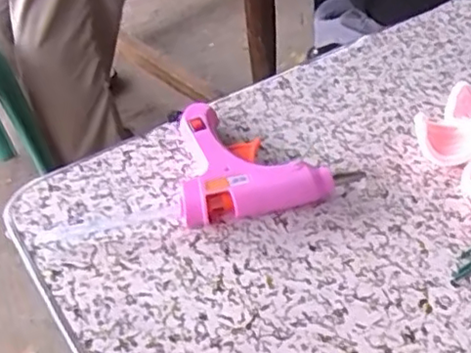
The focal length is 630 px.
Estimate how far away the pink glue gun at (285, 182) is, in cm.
45.9
